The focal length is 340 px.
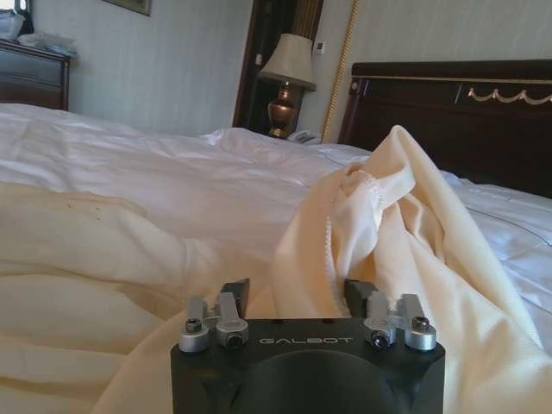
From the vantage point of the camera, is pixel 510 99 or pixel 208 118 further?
pixel 208 118

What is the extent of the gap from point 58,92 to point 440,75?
99.79 inches

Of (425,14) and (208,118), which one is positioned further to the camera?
(208,118)

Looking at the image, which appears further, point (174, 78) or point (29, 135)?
point (174, 78)

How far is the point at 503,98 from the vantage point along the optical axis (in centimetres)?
145.3

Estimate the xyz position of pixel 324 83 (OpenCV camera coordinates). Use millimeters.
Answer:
(343, -944, 2491)

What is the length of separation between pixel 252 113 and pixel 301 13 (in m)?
1.161

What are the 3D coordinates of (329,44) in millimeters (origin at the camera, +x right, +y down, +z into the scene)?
(376, -1212, 2450)

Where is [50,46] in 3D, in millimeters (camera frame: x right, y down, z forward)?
(-1591, -1158, 2353)

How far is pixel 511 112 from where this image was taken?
1.427 meters

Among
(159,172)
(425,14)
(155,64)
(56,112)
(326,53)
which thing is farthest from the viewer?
(155,64)

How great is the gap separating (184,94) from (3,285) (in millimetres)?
3442

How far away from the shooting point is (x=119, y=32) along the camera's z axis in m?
2.914

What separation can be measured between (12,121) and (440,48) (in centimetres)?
186.7

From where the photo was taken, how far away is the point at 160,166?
29.12 inches

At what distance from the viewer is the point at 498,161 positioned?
1463 mm

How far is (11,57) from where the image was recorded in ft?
7.378

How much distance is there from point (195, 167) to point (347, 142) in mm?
1563

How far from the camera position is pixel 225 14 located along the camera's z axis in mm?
3327

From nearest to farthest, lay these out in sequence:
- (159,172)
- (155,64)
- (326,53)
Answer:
(159,172) < (326,53) < (155,64)

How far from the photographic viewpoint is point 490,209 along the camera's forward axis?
2.393 feet

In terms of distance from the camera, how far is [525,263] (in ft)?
1.654

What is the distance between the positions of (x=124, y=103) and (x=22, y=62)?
887 millimetres
